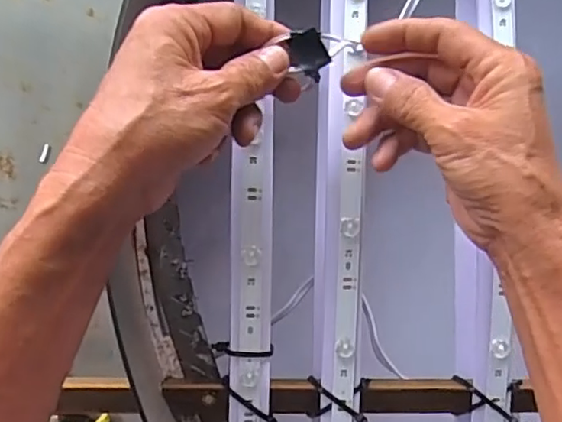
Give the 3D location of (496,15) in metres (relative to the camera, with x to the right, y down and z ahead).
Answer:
(0.143, -0.129, 0.386)

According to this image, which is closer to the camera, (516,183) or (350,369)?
(516,183)

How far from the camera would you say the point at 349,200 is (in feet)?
1.230

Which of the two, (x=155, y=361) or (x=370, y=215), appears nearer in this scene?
(x=155, y=361)

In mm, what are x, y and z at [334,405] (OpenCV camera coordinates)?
(34, 126, 381)

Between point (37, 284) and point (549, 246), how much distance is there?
0.230m

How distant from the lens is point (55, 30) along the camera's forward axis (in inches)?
19.04

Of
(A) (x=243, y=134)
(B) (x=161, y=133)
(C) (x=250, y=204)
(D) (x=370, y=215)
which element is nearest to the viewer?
(B) (x=161, y=133)

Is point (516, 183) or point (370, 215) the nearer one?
point (516, 183)

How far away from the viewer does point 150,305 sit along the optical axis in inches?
15.83

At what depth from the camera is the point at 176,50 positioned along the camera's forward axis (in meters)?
0.276

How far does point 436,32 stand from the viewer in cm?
31.2

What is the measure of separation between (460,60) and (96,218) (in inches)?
7.83

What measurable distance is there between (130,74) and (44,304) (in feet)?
0.353

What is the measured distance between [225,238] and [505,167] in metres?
0.185

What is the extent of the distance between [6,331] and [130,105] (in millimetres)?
106

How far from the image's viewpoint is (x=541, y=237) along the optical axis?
0.907 ft

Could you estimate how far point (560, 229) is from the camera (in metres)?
0.276

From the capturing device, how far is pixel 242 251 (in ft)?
1.230

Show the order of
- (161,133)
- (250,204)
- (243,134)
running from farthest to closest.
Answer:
(250,204) → (243,134) → (161,133)

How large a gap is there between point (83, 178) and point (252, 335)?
16.8 centimetres

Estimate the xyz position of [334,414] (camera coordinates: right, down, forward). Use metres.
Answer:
(0.035, 0.132, 0.381)

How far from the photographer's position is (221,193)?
0.392 m
